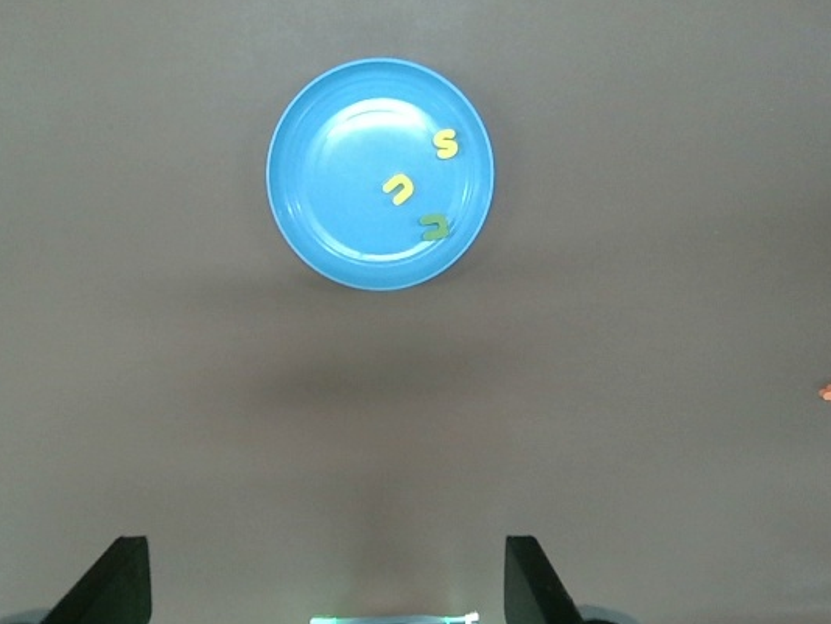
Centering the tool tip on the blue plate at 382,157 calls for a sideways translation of 2 centimetres right.
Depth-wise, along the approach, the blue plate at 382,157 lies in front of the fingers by 39 centimetres.
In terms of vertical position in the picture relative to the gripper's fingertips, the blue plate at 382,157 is further up.
